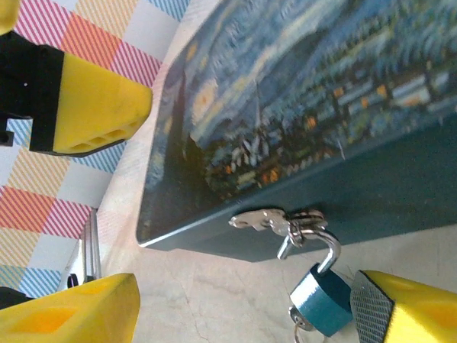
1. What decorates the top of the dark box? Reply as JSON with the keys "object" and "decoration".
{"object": "dark box", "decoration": "swirling painted night sky above a village"}
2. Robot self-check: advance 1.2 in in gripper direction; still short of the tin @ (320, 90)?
no
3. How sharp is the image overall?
The image is a little soft and grainy, though the main objects are still easy to make out.
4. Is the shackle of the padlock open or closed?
open
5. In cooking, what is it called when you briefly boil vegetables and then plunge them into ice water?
blanching
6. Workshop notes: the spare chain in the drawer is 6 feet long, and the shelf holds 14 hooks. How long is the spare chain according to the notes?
6 feet
